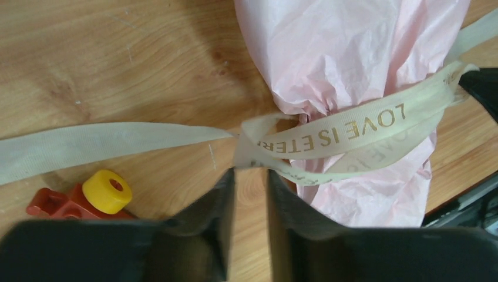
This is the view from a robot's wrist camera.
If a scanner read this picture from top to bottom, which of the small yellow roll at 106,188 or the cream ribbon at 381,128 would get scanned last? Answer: The small yellow roll
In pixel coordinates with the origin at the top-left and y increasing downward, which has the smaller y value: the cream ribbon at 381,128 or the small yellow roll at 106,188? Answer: The cream ribbon
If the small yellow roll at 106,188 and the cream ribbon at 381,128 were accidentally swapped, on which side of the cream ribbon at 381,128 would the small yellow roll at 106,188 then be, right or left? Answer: Right
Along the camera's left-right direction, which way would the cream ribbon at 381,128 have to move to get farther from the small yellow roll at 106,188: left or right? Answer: Right
